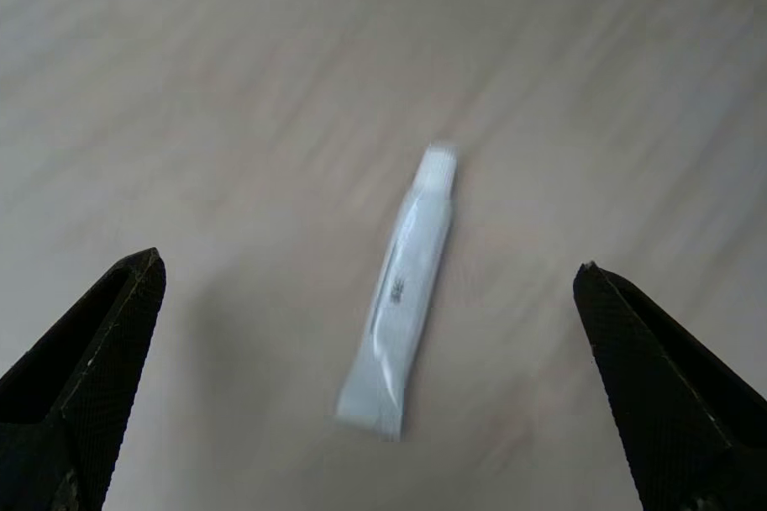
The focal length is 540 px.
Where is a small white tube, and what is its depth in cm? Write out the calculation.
Pixel: (374, 391)
Opposite edges: (366, 427), (433, 144)
Size in pixels = √((433 - 366)² + (427 - 144)²) = 291 px
Actual size ≈ 7.6 cm
Depth = focal length × actual size / size in pixels = 540 × 7.6 / 291 = 14.1 cm
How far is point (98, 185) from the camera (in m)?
0.15
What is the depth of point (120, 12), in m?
0.16
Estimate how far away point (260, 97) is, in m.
0.15
